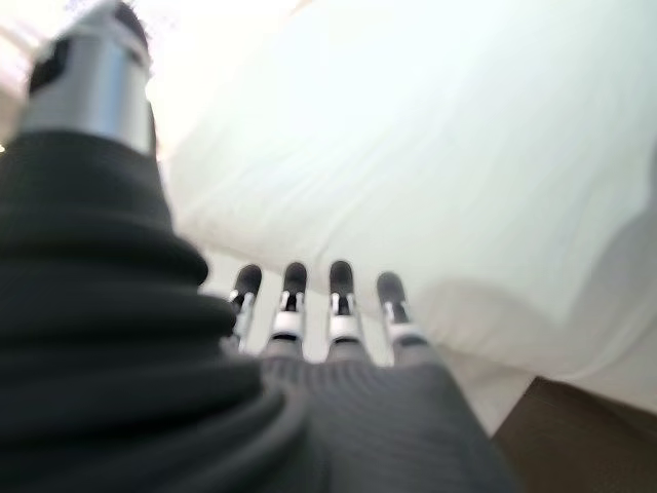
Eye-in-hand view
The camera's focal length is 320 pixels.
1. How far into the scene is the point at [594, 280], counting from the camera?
11.1 in
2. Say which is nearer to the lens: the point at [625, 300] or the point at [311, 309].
the point at [625, 300]
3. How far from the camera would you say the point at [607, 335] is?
10.9 in
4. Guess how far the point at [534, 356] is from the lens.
12.0 in
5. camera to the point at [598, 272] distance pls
11.1 in
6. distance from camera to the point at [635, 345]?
10.6 in
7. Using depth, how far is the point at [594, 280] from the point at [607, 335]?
1.8 in
